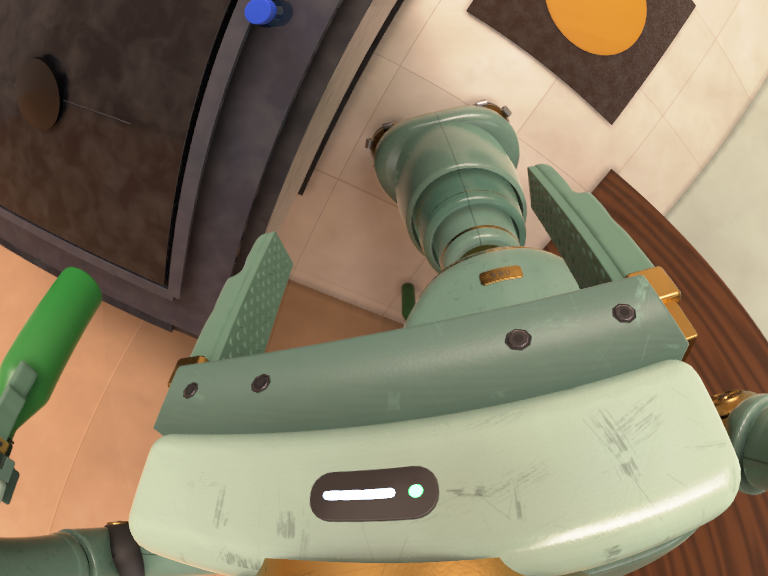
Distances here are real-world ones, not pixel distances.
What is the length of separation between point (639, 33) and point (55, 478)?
2.434 m

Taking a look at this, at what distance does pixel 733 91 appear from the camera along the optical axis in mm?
898

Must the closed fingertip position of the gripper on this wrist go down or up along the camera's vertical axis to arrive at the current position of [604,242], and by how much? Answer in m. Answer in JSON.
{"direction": "down", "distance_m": 0.018}

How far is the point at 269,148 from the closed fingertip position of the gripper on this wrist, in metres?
0.344

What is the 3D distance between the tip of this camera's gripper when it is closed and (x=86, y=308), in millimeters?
366

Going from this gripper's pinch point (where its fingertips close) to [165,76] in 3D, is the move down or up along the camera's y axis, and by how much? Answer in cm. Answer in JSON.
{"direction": "up", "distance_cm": 22.3}

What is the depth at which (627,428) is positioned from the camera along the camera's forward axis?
39 millimetres

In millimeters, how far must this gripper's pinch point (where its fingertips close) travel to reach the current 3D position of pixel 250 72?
346

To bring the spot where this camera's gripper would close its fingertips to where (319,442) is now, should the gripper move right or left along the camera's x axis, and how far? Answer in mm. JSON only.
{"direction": "left", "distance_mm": 18}

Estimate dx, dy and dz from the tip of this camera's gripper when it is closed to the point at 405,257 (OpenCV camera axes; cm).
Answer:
(8.8, -10.6, 144.5)

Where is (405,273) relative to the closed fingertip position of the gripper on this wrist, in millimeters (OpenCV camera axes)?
(92, -37, 1505)

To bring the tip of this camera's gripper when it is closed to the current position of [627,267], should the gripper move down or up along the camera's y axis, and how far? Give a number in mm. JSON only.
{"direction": "down", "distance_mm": 25}

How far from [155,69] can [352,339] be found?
454mm

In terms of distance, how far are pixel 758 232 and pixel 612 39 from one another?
3.148 feet

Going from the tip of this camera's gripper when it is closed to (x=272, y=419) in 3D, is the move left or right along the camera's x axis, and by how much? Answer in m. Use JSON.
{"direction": "left", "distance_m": 0.028}

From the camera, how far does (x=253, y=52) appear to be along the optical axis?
33.6 cm

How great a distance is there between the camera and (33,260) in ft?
1.778

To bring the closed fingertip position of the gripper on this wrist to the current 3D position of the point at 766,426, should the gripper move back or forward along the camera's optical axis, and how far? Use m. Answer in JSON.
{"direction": "forward", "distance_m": 0.022}

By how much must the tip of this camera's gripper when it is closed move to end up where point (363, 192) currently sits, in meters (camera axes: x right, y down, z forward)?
(-0.089, -0.349, 1.240)

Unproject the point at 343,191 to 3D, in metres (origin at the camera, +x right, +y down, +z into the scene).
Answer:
(-0.161, -0.384, 1.387)
